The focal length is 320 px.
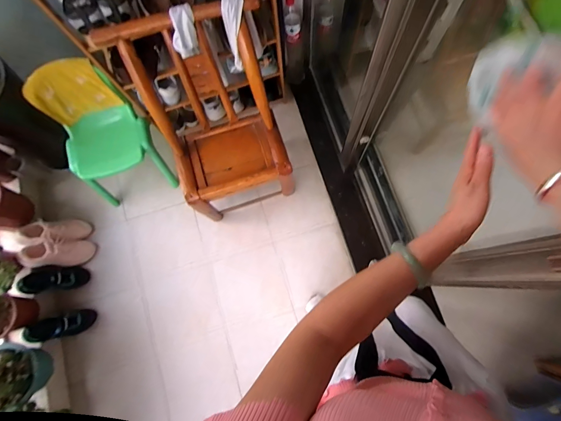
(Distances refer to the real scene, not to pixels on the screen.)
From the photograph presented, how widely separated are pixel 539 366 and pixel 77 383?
178.4 cm

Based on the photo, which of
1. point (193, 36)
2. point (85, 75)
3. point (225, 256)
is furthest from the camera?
point (225, 256)

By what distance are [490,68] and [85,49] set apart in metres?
1.104

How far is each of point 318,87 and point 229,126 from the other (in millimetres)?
556

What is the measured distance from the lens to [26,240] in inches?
52.73

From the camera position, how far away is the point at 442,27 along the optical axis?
131.5cm

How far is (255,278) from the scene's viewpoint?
4.672 ft

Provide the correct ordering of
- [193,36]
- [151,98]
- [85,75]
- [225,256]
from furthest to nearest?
[225,256] → [85,75] → [151,98] → [193,36]

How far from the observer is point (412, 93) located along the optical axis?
1.361 metres

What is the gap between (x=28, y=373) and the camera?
1.154m

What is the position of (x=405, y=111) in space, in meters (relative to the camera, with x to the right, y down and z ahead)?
(0.566, -0.446, 1.415)

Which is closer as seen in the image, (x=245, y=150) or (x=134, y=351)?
(x=245, y=150)

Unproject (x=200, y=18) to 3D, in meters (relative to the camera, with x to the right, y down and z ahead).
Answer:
(-0.216, -0.524, 0.902)

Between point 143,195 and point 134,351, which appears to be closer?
point 134,351

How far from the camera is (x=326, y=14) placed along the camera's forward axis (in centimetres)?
127.1

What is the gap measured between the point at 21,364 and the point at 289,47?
5.194 ft

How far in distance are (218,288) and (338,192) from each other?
0.670 m

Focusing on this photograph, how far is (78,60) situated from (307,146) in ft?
3.008

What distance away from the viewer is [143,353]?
1.385 m

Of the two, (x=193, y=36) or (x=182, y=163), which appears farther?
(x=182, y=163)

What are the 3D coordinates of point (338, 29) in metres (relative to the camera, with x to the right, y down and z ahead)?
(0.249, -0.763, 1.344)

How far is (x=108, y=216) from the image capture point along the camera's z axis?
151.5 cm

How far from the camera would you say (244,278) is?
4.677 feet
